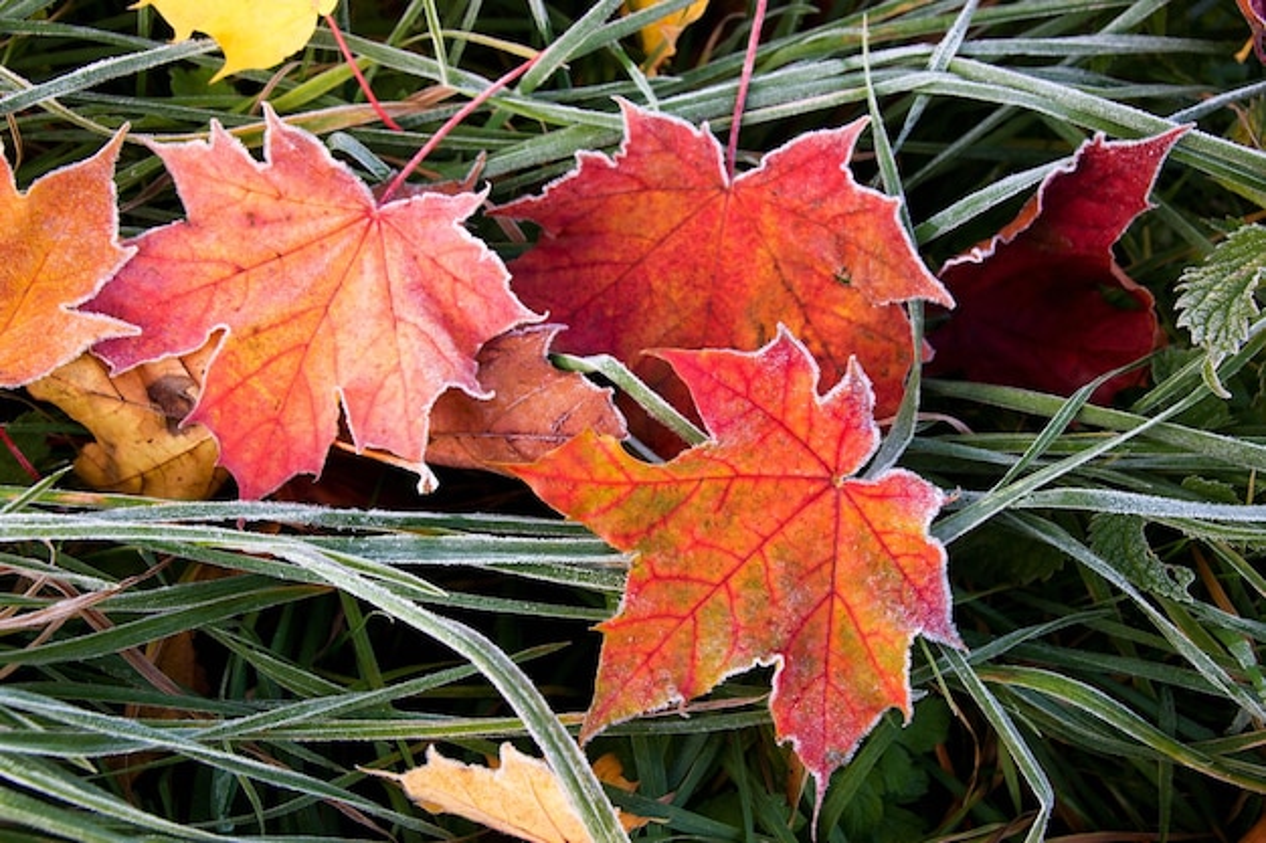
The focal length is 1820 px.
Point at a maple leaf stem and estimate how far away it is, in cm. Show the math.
Location: (454, 124)
Opposite edges: (381, 199), (543, 53)
Apparent size = √((543 − 381)² + (199 − 53)²) = 218 px
Actual size ≈ 5.2 cm
Distance = focal length × actual size ÷ apparent size = 1820 × 5.2 ÷ 218 = 43.4 cm
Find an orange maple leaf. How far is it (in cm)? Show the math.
Location: (763, 552)
Opposite edges: (658, 354), (872, 726)
Apparent size = √((872 − 658)² + (726 − 354)²) = 429 px
Actual size ≈ 9.5 cm
Distance = focal length × actual size ÷ apparent size = 1820 × 9.5 ÷ 429 = 40.3 cm
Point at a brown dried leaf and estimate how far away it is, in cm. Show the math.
Location: (518, 407)
Opposite edges: (431, 435), (609, 391)
Apparent size = √((609 − 431)² + (435 − 391)²) = 183 px
Actual size ≈ 4.3 cm
Distance = focal length × actual size ÷ apparent size = 1820 × 4.3 ÷ 183 = 42.8 cm
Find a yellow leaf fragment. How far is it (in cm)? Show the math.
Location: (138, 425)
Opposite edges: (55, 370), (221, 484)
Apparent size = √((221 − 55)² + (484 − 370)²) = 201 px
Actual size ≈ 4.8 cm
Distance = focal length × actual size ÷ apparent size = 1820 × 4.8 ÷ 201 = 43.5 cm
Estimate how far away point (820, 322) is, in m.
0.434
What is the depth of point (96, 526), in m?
0.403
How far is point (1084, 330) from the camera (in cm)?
46.1
